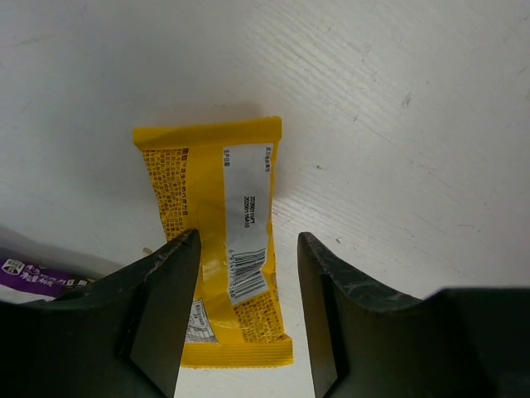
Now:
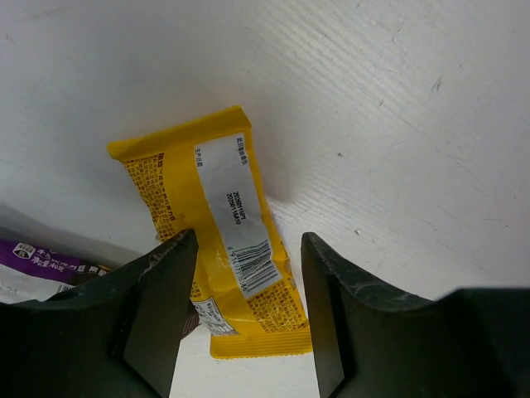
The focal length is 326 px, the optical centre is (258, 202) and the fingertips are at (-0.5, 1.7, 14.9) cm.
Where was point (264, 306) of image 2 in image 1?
[249, 314]
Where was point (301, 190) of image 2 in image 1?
[283, 201]
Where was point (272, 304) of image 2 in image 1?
[256, 313]
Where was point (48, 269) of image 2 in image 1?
[37, 284]
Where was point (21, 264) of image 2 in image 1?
[10, 279]
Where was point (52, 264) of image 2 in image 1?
[41, 279]
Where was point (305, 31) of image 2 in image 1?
[280, 52]
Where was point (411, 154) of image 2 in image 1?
[386, 165]
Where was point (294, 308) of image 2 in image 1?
[275, 320]
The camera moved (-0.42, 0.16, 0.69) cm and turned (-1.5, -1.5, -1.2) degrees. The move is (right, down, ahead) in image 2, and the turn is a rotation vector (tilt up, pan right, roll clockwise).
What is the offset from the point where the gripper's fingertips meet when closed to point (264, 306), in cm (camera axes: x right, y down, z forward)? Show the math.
In image 1: (249, 314)
Lens distortion: small
Corrected for the turn = (249, 314) rotated by (1.5, 1.5, 1.2) degrees = (255, 304)
Shift in x = 255 - 264 = -9 px, too small to triangulate
Depth by eye ≈ 15.9 cm
Right of the camera = (x - centre x) · depth / focal length = (264 - 258) · 15.9 / 326 = 0.3 cm
Down from the camera = (y - centre y) · depth / focal length = (306 - 202) · 15.9 / 326 = 5.1 cm
From the fingertips = (right, down, depth) - fingertips = (0.3, 5.1, 15.9) - (-0.5, 1.7, 14.9) = (0.8, 3.4, 1.0) cm
Is that point where the fingertips would close? no
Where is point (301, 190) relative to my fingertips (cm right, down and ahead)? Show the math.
In image 1: (283, 201)
Lens distortion: small
Corrected for the turn = (283, 201) rotated by (1.5, 1.5, 1.2) degrees = (292, 193)
Shift in x = 292 - 301 = -9 px, too small to triangulate
Depth by eye ≈ 16.5 cm
Right of the camera = (x - centre x) · depth / focal length = (301 - 258) · 16.5 / 326 = 2.2 cm
Down from the camera = (y - centre y) · depth / focal length = (190 - 202) · 16.5 / 326 = -0.6 cm
From the fingertips = (right, down, depth) - fingertips = (2.2, -0.6, 16.5) - (-0.5, 1.7, 14.9) = (2.7, -2.3, 1.6) cm
Is that point where the fingertips would close? no
